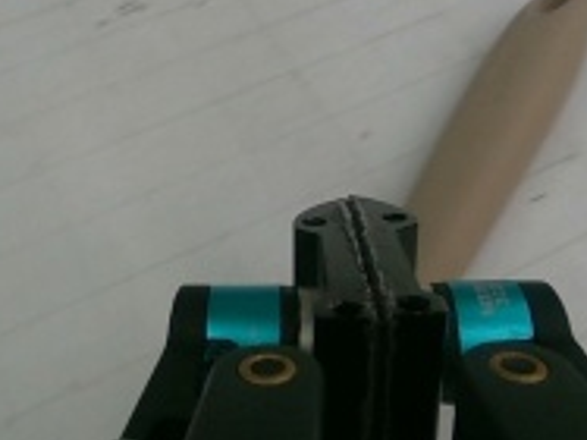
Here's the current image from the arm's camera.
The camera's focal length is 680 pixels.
Input: Tell me the distance from the camera to the spatula handle near column 503, row 127. Give it in meters.
Output: approx. 0.165 meters
Input: How far is the surface at column 54, row 102 from me, looking through this camera (meters)?
Output: approx. 0.183 meters
Input: At what distance from the camera does the surface at column 337, row 92 appear (meters)?
Output: approx. 0.183 meters
Input: Less than 0.4 meters between the lens and the surface at column 324, row 20? (yes/no)
Output: yes
Input: Calculate the distance from the surface at column 419, row 403 to the spatula handle near column 503, row 127. Give it in meters.
Output: approx. 0.106 meters
Input: how much further is the surface at column 576, row 306 than the surface at column 419, row 403 from the cam
Give it in meters.
Output: approx. 0.073 meters
Input: quick q: the surface at column 497, row 83 under 0.3 meters from the cam? (yes/no)
Output: yes
